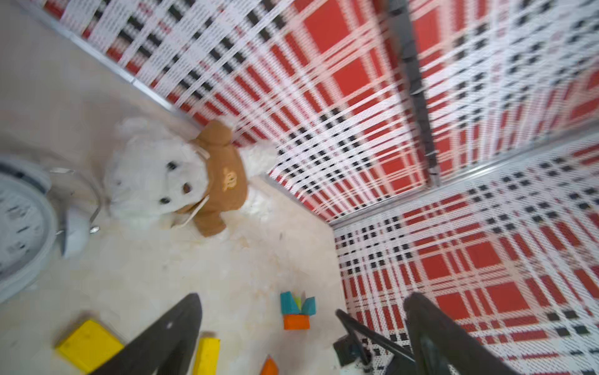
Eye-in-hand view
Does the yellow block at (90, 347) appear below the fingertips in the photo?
Yes.
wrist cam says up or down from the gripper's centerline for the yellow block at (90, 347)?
Down.
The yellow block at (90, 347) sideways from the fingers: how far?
Left: 8.6 inches.
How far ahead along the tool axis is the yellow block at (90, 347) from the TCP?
2.4 inches.
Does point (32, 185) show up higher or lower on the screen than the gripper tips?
Higher.
